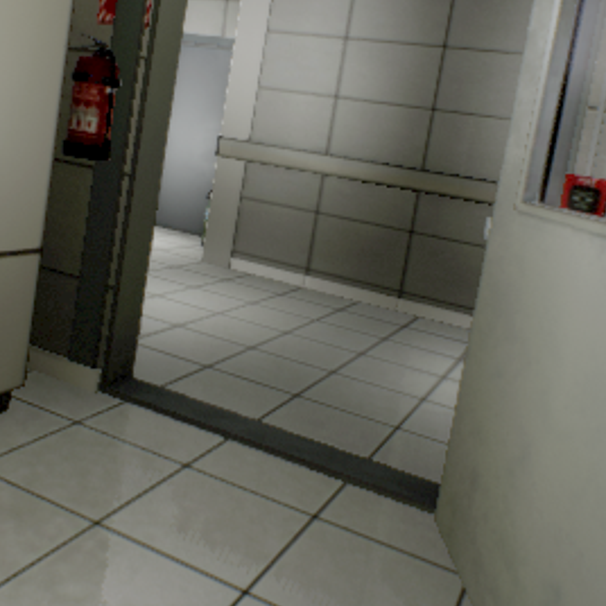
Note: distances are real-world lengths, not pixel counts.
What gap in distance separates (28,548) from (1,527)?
0.13 meters

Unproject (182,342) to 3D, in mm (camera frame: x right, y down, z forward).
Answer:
(-685, 197, 4068)

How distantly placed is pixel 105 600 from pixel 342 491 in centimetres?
103

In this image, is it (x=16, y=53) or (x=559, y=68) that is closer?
(x=559, y=68)

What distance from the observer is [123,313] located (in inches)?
123

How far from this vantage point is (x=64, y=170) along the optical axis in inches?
121

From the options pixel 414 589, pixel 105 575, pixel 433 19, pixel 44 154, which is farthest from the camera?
pixel 433 19

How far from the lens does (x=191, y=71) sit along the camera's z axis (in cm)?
771

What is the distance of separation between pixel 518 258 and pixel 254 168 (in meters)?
4.42

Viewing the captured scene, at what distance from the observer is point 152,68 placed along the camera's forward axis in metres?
2.87

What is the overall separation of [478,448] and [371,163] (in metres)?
3.88

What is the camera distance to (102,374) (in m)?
3.15

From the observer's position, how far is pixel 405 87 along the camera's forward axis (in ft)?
18.5

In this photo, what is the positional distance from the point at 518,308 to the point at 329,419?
149cm

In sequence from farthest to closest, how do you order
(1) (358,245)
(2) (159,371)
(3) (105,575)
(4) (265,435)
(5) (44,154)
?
(1) (358,245), (2) (159,371), (4) (265,435), (5) (44,154), (3) (105,575)

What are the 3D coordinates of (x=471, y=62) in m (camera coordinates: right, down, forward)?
(1.28, -1.86, 5.42)

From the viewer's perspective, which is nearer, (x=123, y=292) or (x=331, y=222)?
(x=123, y=292)

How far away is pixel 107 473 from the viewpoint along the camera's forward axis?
2.50 meters

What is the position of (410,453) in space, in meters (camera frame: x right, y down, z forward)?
(0.44, 0.60, 3.15)

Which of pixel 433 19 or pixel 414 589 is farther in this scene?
pixel 433 19

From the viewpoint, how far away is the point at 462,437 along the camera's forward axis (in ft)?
7.78

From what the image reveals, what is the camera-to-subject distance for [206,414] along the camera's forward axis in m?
3.07

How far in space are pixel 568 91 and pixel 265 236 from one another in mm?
4413
